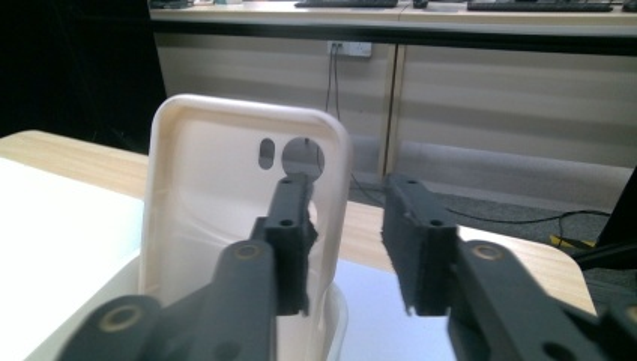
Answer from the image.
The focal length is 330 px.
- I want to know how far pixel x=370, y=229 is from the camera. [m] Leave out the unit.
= 0.317
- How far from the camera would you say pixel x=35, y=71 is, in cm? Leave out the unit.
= 124.6
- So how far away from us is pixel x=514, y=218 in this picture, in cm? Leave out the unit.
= 136.7
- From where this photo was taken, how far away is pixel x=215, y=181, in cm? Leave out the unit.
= 13.5
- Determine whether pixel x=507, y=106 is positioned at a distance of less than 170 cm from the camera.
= Yes.
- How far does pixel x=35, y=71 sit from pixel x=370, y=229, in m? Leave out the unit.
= 1.540
